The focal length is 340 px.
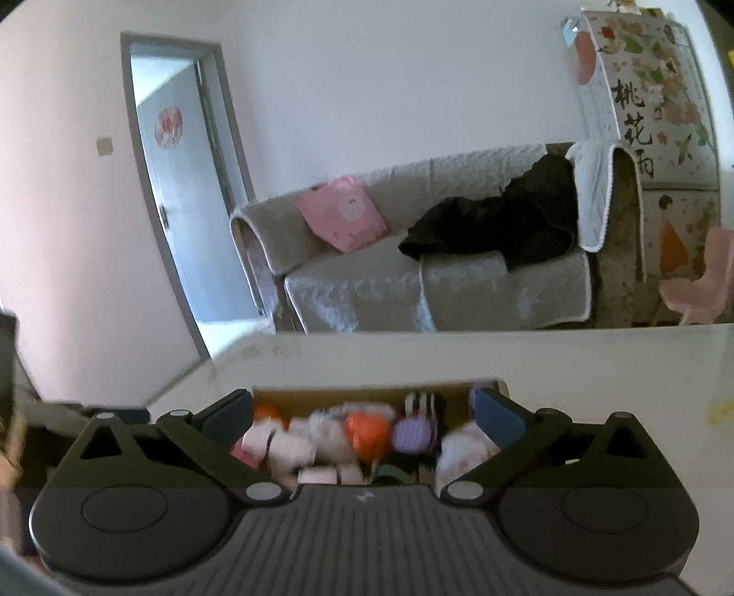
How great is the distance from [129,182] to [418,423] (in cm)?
167.8

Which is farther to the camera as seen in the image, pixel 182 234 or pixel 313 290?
pixel 182 234

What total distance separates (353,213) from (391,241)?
9.77 inches

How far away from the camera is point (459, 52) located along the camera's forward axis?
1.326m

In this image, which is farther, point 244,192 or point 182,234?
point 182,234

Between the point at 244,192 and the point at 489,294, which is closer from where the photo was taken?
the point at 489,294

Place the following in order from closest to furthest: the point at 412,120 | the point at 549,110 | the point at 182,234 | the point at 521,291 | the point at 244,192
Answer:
the point at 521,291
the point at 549,110
the point at 412,120
the point at 244,192
the point at 182,234

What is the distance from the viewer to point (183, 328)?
158.0cm

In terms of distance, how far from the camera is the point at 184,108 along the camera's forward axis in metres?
1.804

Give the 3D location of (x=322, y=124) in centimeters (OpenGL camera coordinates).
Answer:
(-25.1, 108.6, -174.6)

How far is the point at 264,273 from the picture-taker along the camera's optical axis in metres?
1.484

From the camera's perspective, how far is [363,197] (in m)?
1.665

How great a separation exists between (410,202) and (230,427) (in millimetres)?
1658

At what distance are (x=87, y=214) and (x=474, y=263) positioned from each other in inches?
63.35

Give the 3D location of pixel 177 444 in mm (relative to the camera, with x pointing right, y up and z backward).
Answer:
(-46, -32, -69)

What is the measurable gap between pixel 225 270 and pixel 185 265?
411 mm

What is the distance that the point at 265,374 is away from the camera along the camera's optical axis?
1.834 feet

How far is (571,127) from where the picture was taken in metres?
1.281

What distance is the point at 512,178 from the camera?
54.11 inches

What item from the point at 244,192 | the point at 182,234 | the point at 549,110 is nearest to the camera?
the point at 549,110

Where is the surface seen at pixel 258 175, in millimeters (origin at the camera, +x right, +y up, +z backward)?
(-695, 891, -2022)

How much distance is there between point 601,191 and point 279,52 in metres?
1.938

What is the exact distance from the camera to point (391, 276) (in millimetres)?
1236
